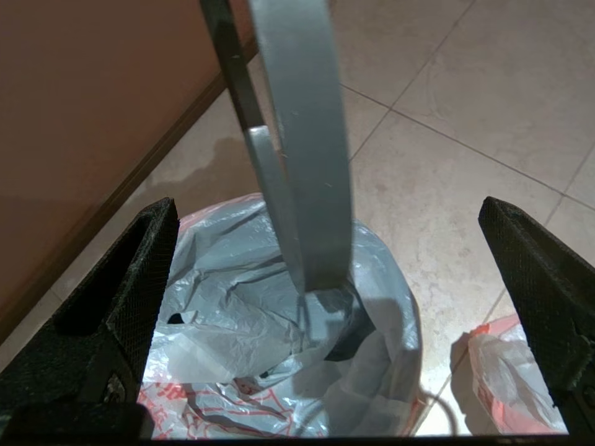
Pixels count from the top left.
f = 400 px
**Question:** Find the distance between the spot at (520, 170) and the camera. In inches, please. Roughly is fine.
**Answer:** 23 in.

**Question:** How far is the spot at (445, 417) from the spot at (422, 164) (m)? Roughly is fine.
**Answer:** 0.37 m.

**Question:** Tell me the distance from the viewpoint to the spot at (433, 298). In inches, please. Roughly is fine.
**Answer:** 21 in.

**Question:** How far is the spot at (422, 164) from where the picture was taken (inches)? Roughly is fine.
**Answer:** 25 in.

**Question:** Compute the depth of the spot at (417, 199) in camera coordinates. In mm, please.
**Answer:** 604 mm.

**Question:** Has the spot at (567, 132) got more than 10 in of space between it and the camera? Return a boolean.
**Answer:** True

